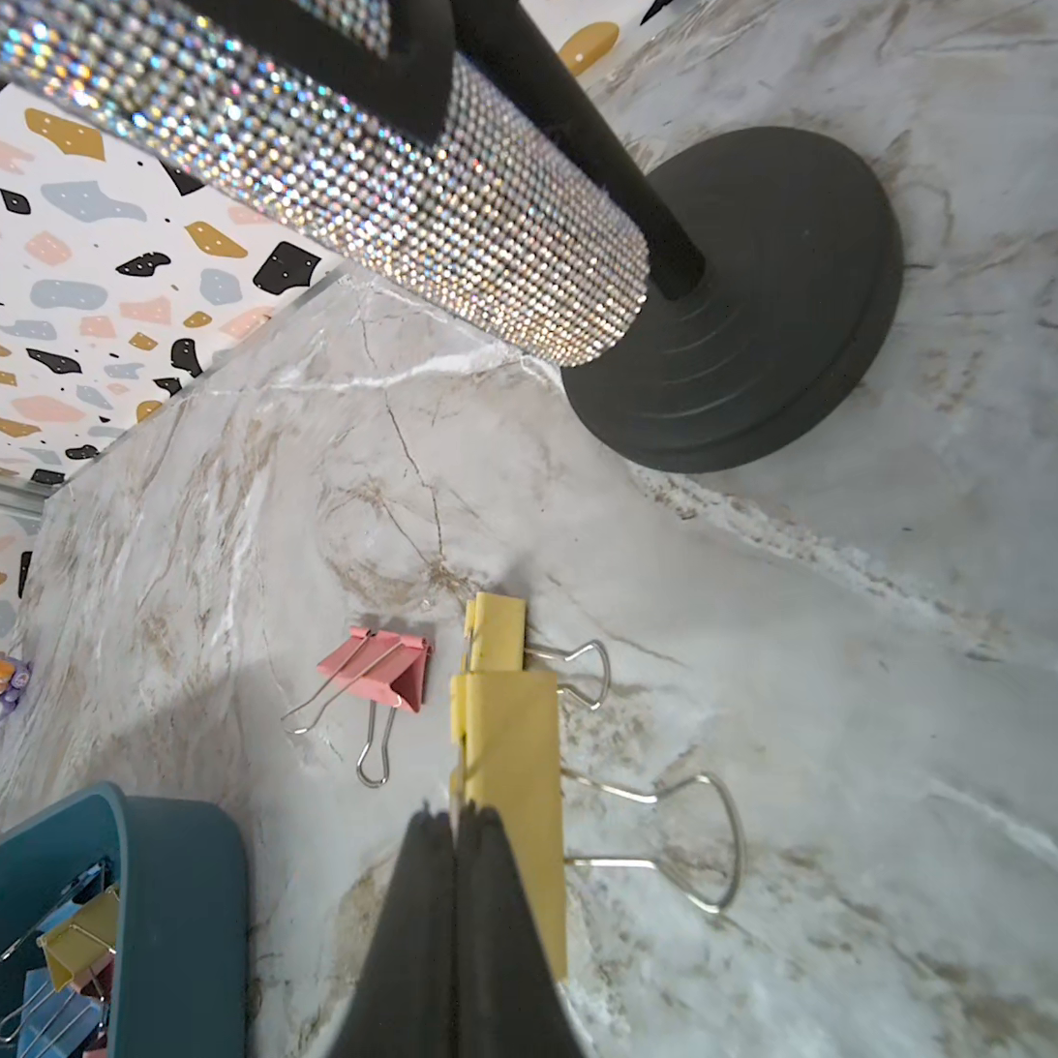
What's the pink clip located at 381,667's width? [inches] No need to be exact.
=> 1 inch
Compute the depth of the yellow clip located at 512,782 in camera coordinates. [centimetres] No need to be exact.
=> 12 centimetres
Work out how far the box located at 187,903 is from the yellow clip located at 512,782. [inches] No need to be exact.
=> 9 inches
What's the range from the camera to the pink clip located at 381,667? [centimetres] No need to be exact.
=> 27 centimetres
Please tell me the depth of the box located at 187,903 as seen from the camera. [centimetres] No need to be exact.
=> 28 centimetres
